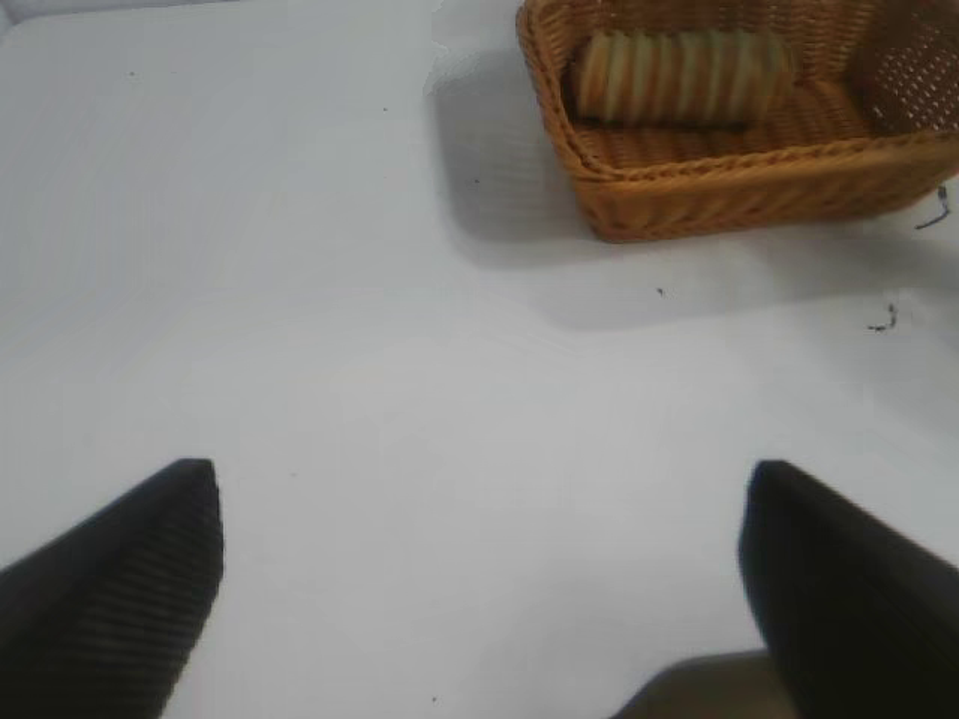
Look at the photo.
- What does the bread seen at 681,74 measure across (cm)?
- 6 cm
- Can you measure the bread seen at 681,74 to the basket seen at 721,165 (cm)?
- 12 cm
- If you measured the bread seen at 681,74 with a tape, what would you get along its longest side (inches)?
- 5 in
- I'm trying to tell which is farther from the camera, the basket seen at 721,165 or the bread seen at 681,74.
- The bread
